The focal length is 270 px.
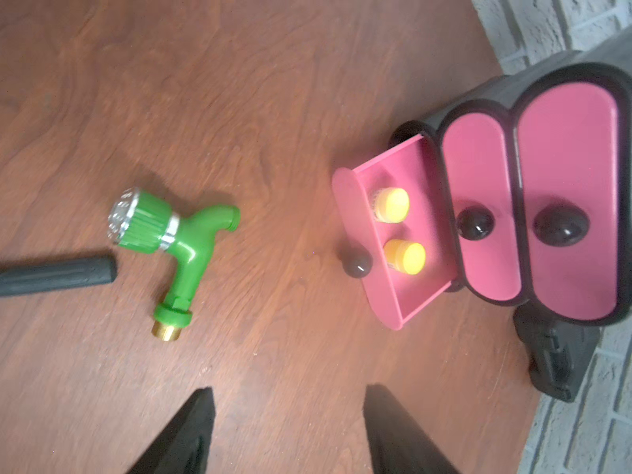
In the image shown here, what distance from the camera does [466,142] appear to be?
0.25 metres

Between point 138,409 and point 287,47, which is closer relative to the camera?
point 138,409

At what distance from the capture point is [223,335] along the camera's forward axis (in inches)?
9.01

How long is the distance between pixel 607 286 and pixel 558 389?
51.0 cm

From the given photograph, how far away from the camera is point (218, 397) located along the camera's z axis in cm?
23.1

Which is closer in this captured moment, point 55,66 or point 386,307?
point 55,66

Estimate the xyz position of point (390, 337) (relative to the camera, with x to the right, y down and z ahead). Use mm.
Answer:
(96, 124, 357)

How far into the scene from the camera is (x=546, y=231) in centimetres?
21.3

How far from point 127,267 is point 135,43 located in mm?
149

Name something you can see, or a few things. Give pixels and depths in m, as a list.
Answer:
- green garden tap (173, 241): 0.175 m

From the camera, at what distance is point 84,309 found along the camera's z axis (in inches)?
6.71

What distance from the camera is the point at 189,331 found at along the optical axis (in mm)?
212

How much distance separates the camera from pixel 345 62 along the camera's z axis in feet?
0.92

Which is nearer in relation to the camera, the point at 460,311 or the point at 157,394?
the point at 157,394

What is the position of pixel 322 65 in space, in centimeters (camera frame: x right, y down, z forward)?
(0.5, -15.7, 26.5)

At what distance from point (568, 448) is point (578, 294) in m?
0.66

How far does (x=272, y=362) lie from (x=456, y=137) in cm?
26.4

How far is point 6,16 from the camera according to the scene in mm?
141
